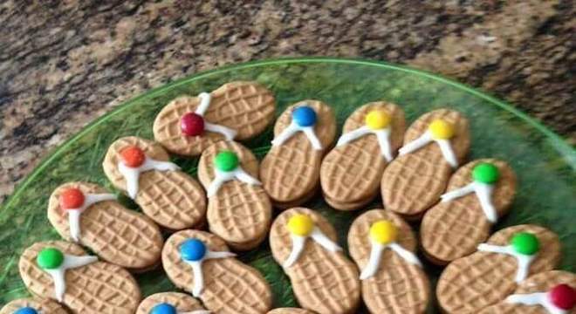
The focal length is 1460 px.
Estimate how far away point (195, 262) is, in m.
0.708
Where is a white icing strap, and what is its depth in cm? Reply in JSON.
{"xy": [367, 131], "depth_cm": 73.5}
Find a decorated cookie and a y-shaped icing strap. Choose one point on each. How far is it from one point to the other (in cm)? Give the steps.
Decorated cookie: pixel (214, 118), depth ≈ 75.6 cm
Y-shaped icing strap: pixel (60, 267), depth ≈ 71.4 cm
Offset across the image ≈ 10.4 cm
Depth offset = 75.6 - 71.4 = 4.2 cm
Total distance = √(offset across the image² + depth offset²) = √(10.4² + 4.2²) = 11.2 cm
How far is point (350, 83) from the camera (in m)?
0.761
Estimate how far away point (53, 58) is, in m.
0.844
